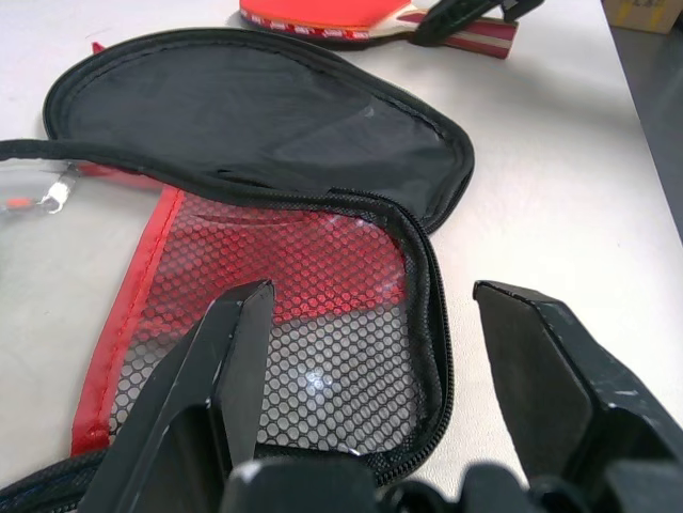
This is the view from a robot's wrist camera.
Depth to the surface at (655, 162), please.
That's 25.8 centimetres.
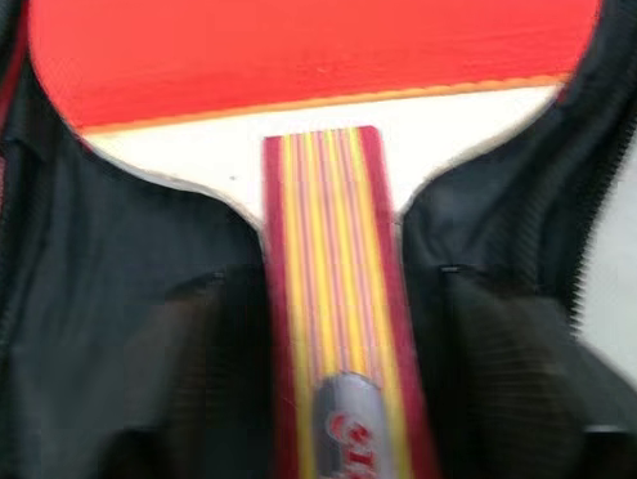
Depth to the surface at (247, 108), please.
That's 11.5 centimetres.
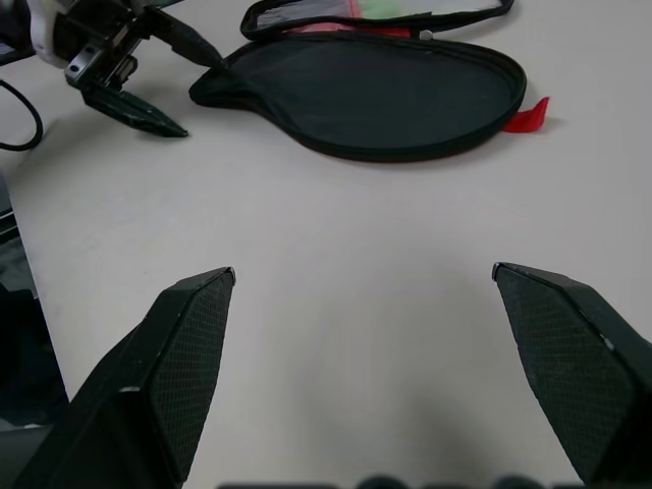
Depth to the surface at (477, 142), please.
That's 24.2 centimetres.
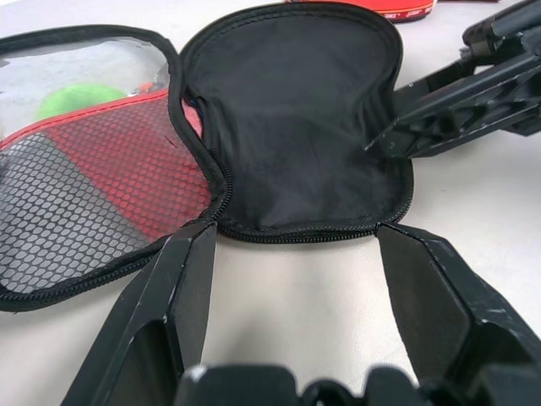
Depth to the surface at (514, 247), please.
That's 16.4 centimetres.
